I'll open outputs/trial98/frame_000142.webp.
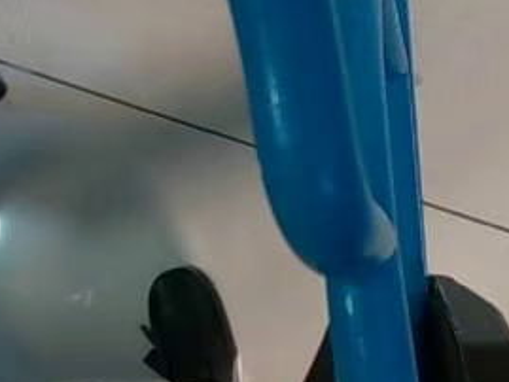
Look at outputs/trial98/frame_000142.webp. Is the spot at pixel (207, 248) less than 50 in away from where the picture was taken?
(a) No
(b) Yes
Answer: (b) Yes
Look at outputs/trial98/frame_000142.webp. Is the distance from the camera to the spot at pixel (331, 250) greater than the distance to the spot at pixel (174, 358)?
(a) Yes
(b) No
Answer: (b) No
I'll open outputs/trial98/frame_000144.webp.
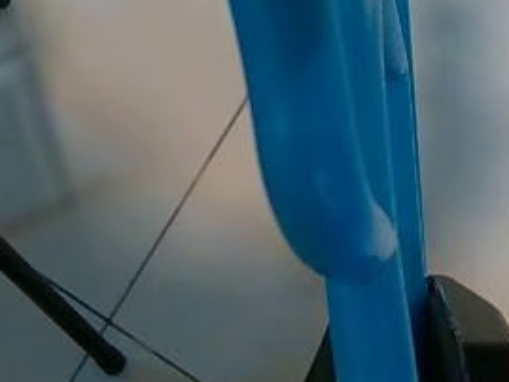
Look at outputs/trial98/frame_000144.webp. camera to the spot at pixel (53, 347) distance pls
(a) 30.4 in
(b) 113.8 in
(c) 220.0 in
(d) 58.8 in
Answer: (a) 30.4 in
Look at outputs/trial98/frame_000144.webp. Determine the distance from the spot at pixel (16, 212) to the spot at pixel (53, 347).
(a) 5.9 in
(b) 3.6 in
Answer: (a) 5.9 in
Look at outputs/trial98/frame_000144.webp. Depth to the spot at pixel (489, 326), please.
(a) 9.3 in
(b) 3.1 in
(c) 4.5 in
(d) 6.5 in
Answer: (b) 3.1 in
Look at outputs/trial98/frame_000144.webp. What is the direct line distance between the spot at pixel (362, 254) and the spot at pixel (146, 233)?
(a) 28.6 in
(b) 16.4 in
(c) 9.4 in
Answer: (a) 28.6 in
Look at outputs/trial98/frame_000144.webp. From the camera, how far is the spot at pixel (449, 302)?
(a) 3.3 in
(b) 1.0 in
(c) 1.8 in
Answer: (a) 3.3 in
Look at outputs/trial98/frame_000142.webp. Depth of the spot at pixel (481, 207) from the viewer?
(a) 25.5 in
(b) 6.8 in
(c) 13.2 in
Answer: (a) 25.5 in
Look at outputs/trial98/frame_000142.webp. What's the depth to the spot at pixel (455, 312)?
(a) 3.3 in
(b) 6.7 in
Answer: (a) 3.3 in
